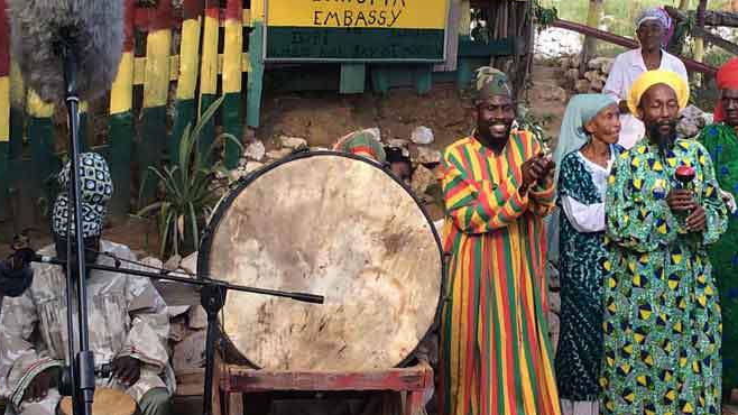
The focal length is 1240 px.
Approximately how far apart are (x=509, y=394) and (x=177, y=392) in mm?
1494

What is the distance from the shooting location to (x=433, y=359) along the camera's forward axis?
19.4ft

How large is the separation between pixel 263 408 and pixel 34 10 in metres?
2.59

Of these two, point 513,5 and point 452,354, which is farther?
point 513,5

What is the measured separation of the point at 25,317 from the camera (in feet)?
16.8

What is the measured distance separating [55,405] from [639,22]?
4.14 m

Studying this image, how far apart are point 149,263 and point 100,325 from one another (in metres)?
1.24

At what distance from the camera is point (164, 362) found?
518cm

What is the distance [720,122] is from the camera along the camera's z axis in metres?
6.36

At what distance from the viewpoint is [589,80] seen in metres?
14.2

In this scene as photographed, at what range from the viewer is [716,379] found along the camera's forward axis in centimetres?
566

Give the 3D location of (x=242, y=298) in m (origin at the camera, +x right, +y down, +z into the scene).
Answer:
(-0.45, 0.33, 4.46)

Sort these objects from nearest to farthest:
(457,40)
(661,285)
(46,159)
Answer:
(661,285) → (46,159) → (457,40)

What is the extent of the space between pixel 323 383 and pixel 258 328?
0.31 meters

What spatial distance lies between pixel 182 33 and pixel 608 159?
2.77 metres

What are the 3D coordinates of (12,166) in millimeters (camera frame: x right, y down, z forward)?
(-1882, -214, 6728)

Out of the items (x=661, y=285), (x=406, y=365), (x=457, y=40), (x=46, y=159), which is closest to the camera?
(x=406, y=365)

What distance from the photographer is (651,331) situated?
557cm

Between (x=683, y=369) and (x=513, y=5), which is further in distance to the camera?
(x=513, y=5)

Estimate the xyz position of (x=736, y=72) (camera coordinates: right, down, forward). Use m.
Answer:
(1.91, -0.71, 6.35)

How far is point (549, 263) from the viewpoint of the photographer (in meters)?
7.23

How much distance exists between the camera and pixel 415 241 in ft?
15.1

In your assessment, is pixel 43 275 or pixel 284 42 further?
pixel 284 42
